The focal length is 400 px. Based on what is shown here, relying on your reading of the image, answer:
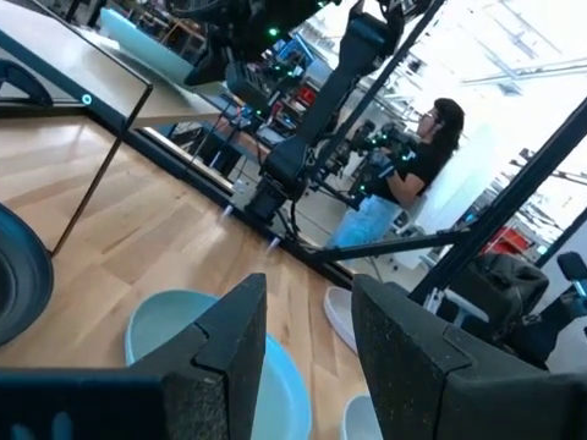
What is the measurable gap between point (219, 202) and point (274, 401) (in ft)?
1.500

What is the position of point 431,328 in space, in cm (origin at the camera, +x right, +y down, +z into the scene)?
(2.5, 2.0, 7.3)

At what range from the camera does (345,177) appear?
2401 millimetres

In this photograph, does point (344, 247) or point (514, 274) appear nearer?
point (344, 247)

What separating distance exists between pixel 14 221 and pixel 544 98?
15.729ft

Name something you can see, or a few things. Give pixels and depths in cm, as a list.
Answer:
- person (422, 146): 216.5 cm

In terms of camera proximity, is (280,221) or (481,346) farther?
(280,221)

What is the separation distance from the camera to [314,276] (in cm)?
76.4

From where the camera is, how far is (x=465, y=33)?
4064 millimetres

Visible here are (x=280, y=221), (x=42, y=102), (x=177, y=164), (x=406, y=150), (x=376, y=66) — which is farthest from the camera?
(x=406, y=150)

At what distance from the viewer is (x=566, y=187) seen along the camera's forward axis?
3.733 meters

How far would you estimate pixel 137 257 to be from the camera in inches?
17.38

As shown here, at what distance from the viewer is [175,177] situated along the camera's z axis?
744 mm

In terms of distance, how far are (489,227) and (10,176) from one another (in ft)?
2.478

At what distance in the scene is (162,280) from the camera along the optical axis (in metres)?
0.432

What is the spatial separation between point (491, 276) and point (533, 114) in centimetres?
263.6

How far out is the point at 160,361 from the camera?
6.0 cm

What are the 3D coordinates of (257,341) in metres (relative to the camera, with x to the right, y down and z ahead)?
(-0.008, 0.025, 0.083)
